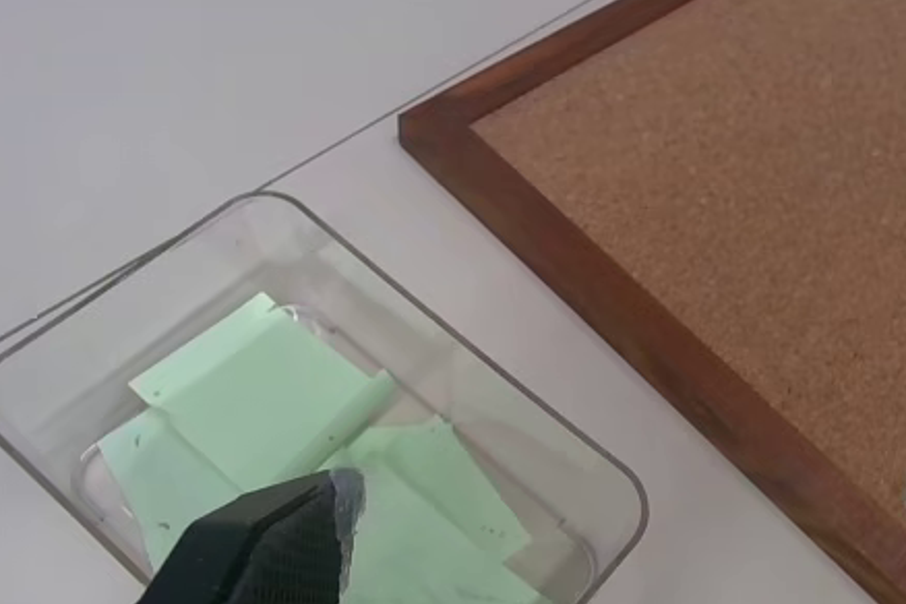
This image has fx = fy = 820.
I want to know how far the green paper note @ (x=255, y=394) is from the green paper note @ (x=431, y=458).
Measured point to point, the green paper note @ (x=255, y=394) and the green paper note @ (x=431, y=458) are 5.6 centimetres apart.

